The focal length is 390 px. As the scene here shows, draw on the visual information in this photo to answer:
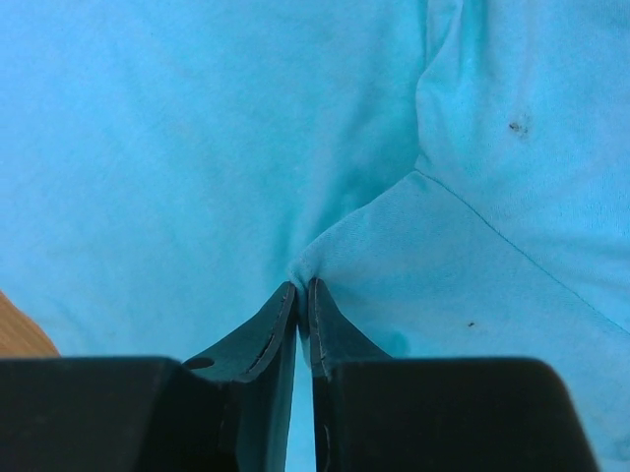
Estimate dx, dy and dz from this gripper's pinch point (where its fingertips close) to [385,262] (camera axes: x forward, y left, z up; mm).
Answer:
(16, -34, 9)

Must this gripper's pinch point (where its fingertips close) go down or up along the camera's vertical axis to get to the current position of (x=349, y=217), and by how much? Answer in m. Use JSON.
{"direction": "up", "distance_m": 0.028}

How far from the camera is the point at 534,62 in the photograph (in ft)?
0.449

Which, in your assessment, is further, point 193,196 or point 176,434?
point 193,196

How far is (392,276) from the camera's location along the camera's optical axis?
16.8 cm

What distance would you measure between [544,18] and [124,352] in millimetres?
253

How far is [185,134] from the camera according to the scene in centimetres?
17.3

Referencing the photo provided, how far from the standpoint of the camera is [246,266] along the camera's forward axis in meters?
0.192

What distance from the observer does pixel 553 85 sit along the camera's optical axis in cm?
13.9

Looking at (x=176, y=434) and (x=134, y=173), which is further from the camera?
(x=134, y=173)

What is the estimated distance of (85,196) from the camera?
19.2 cm

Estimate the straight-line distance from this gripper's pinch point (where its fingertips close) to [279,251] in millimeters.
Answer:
41

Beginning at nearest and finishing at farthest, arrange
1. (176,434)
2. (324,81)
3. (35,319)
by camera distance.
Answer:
(176,434)
(324,81)
(35,319)

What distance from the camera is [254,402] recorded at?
1.83 inches

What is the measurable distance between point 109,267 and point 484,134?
0.191 meters

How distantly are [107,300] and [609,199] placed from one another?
0.241 meters

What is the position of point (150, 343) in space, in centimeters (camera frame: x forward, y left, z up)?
(21.8, 9.4, -5.9)

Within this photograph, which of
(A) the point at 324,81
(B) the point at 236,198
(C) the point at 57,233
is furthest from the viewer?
(C) the point at 57,233

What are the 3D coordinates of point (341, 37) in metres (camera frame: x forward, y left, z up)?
(0.152, -0.009, 0.079)

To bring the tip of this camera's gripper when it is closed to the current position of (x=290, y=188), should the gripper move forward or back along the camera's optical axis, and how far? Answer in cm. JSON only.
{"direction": "forward", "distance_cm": 2.5}

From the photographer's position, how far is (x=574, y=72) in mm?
137

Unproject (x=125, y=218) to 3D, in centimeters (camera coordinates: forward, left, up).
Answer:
(19.3, 9.5, 1.0)

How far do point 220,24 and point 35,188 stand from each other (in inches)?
4.97

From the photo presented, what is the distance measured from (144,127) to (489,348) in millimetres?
188

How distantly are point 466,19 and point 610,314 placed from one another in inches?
5.38

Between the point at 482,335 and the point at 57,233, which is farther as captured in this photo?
the point at 57,233

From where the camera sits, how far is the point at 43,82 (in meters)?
0.175
